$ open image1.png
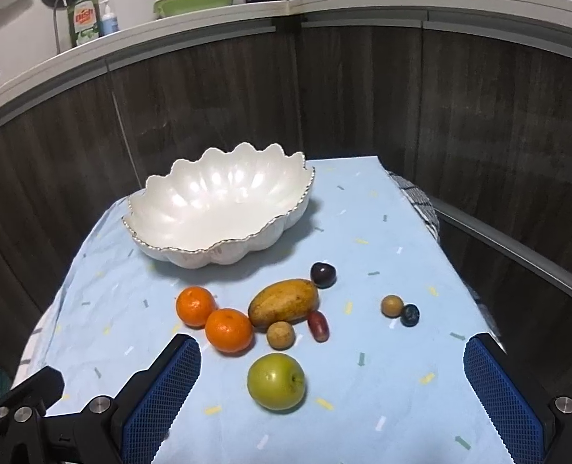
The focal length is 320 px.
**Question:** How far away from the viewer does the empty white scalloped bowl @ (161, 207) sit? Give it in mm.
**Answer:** 503mm.

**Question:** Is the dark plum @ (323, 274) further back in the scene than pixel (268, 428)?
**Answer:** Yes.

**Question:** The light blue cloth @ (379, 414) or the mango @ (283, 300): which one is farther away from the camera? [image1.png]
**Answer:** The mango.

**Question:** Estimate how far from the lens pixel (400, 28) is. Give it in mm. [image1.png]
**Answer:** 439mm.

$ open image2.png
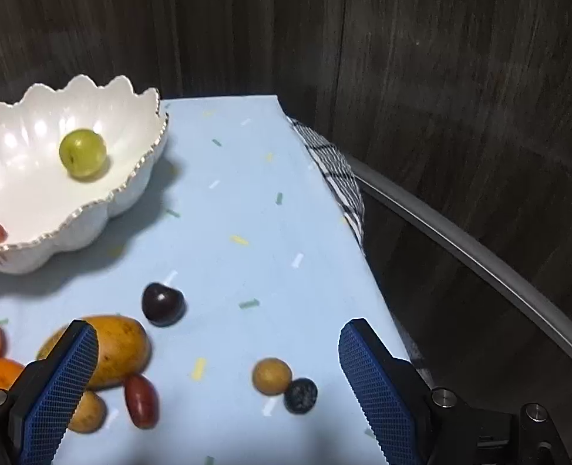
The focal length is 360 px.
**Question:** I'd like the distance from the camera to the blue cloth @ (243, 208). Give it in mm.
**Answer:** 311mm.

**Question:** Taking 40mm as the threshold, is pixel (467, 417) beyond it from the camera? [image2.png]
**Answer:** Yes.

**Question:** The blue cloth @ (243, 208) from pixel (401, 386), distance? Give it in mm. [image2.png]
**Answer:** 245mm.

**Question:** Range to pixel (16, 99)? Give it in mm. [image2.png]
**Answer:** 450mm.

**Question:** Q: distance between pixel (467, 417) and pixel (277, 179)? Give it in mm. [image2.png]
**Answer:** 288mm.

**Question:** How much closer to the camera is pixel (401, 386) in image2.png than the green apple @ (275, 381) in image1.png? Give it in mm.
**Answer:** 146mm.

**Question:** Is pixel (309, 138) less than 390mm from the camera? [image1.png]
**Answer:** No.

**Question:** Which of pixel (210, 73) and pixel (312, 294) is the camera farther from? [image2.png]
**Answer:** Pixel (210, 73).

